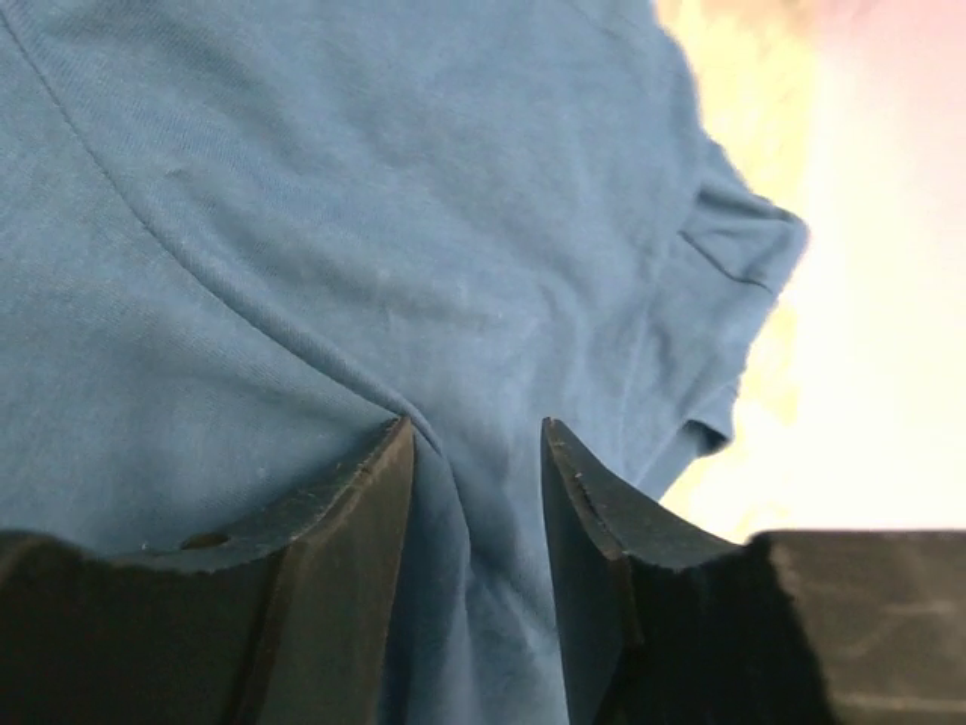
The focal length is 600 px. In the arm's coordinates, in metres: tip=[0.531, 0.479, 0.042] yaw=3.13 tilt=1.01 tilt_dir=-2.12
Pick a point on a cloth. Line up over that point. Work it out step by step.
Cloth: pixel (299, 222)
Spot straight below the gripper: (456, 428)
Gap right in the picture ≈ -0.040 m
Gap up in the picture ≈ 0.050 m
Picture right, in the arm's axes = (cos(yaw), sin(yaw)) = (cos(3.13), sin(3.13)) = (-1.000, 0.012)
Picture up, in the arm's axes = (-sin(yaw), cos(yaw)) = (-0.012, -1.000)
Move = gap right × picture right + gap up × picture up = -0.040 × (-1.000, 0.012) + 0.050 × (-0.012, -1.000) = (0.039, -0.050) m
Goal = tip + move = (0.531, 0.479) + (0.039, -0.050) = (0.570, 0.429) m
Distance to move = √(0.039² + (-0.050)²) = 0.063 m
Lined up before moving (within 0.02 m)? 0.063 ≥ 0.02, so no
